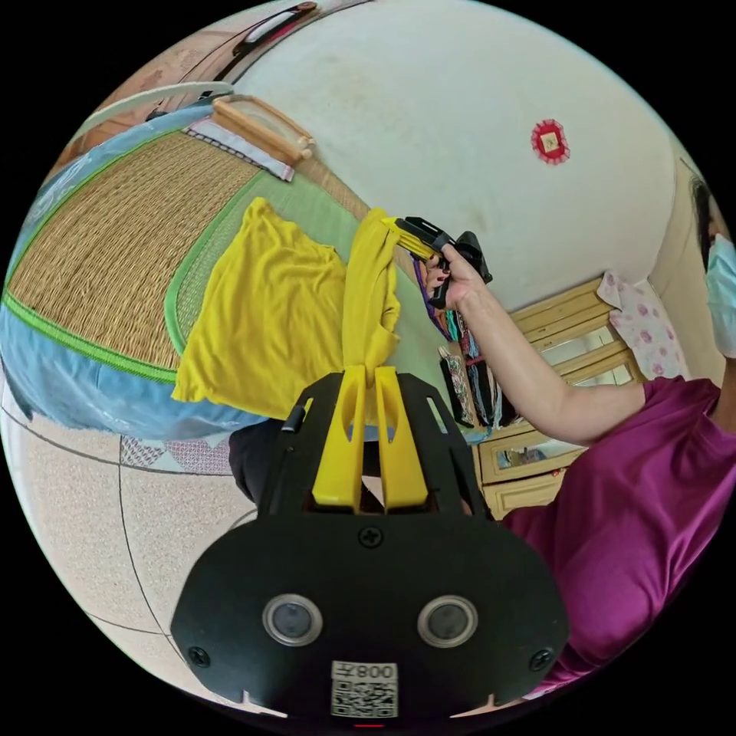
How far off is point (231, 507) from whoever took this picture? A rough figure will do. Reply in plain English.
Roughly 761 millimetres from the viewpoint.
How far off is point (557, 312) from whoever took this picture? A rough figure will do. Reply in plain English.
Roughly 1942 millimetres from the viewpoint.
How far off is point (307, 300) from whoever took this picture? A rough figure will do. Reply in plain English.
Roughly 474 millimetres from the viewpoint.
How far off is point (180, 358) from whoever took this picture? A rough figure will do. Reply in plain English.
Roughly 235 millimetres from the viewpoint.
